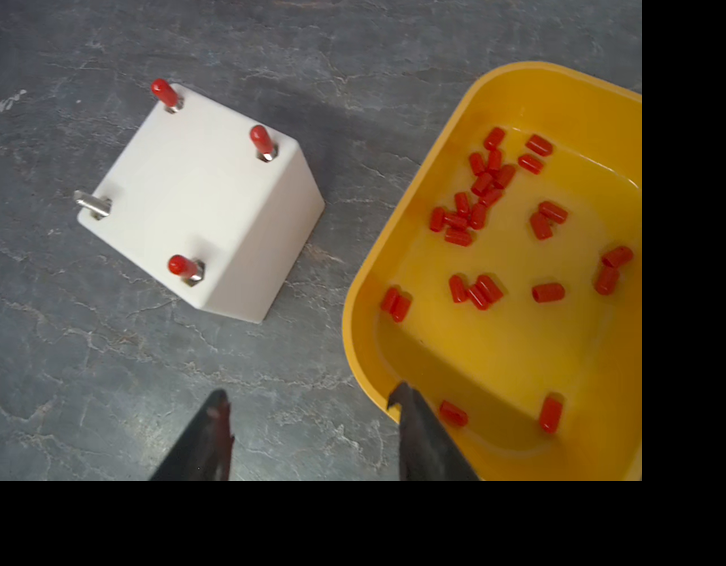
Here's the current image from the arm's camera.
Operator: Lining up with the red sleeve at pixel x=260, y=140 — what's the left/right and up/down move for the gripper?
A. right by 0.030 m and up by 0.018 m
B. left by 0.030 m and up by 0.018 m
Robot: B
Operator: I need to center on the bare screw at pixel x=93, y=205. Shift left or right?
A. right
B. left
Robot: B
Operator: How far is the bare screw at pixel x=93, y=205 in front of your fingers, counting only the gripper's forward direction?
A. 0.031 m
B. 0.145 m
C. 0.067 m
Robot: B
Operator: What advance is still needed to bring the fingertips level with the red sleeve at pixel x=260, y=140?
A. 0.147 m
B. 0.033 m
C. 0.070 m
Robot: A
